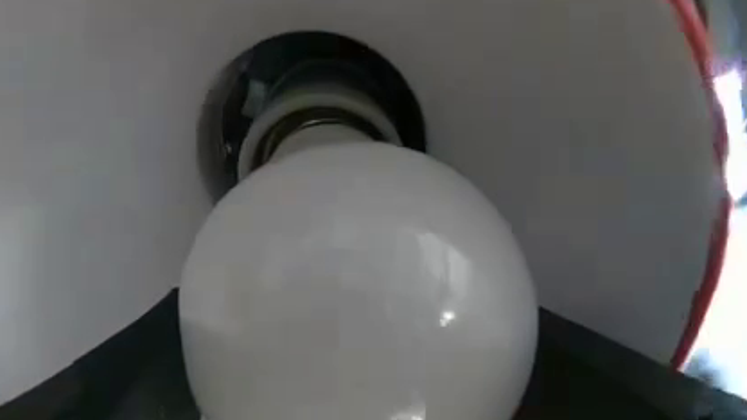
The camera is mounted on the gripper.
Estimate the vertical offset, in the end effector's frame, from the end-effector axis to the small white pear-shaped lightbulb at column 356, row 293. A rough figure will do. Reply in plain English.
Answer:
In the eye-in-hand camera, the up/down gap between the gripper's aim and the small white pear-shaped lightbulb at column 356, row 293 is 2 centimetres up.
